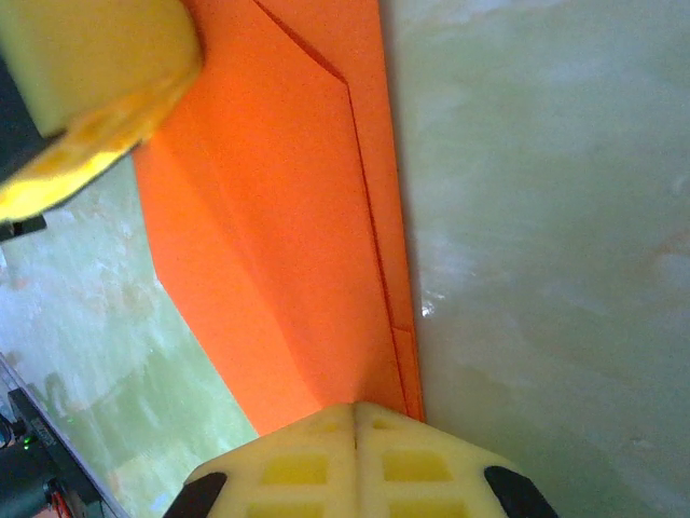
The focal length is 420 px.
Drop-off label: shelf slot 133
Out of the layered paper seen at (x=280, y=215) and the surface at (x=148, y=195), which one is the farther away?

surface at (x=148, y=195)

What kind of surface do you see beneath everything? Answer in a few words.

A pale green, marbled, shiny surface.

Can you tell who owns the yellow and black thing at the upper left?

No, I can't tell who owns it from a photo.

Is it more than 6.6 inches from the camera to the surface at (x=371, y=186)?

No.

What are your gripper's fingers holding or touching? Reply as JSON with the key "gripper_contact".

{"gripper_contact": "folded orange paper"}

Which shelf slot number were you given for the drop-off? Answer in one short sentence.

The drop-off is shelf slot 133.

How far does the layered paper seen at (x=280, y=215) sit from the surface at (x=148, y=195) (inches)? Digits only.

2.5

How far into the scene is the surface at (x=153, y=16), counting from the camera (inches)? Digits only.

3.4

